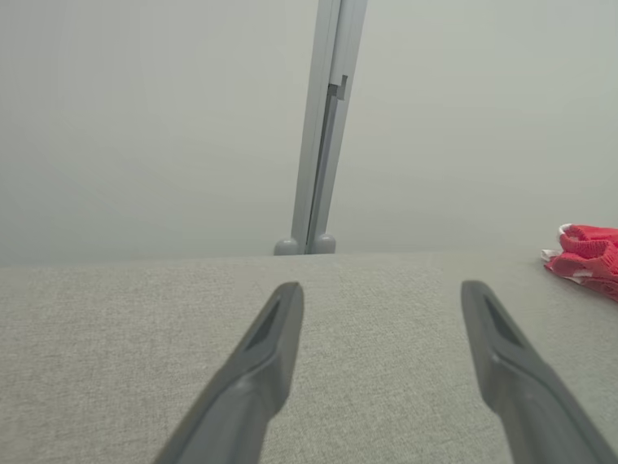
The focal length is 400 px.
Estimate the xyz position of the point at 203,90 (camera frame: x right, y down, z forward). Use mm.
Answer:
(-130, -179, 546)

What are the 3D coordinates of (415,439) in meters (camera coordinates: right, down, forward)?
(0.052, 0.103, 0.194)

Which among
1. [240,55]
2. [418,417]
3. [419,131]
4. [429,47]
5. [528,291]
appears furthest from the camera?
[419,131]

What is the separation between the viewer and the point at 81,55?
0.495 m

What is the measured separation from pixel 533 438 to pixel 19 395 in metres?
0.227

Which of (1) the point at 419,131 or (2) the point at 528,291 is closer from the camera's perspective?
(2) the point at 528,291

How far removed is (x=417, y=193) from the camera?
73.4cm

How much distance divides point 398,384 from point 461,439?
4.5 cm

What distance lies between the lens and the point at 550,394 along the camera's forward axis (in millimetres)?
62

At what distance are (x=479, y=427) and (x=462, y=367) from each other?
4.7 centimetres

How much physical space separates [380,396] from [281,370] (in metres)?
0.152

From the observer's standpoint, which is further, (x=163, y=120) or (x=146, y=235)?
(x=146, y=235)

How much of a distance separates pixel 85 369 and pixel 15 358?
3.7cm

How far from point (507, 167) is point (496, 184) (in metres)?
0.041

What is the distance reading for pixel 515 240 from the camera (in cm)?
87.0

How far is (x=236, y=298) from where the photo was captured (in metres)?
0.300

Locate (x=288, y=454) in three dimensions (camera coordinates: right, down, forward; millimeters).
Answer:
(-9, 100, 184)

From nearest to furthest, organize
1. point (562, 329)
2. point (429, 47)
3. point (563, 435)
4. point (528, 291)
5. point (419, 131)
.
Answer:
1. point (563, 435)
2. point (562, 329)
3. point (528, 291)
4. point (429, 47)
5. point (419, 131)

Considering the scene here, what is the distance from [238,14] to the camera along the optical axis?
515mm

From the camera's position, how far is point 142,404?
20.5 cm

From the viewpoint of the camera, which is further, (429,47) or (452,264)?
(429,47)

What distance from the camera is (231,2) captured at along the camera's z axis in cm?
50.8

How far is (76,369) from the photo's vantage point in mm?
224
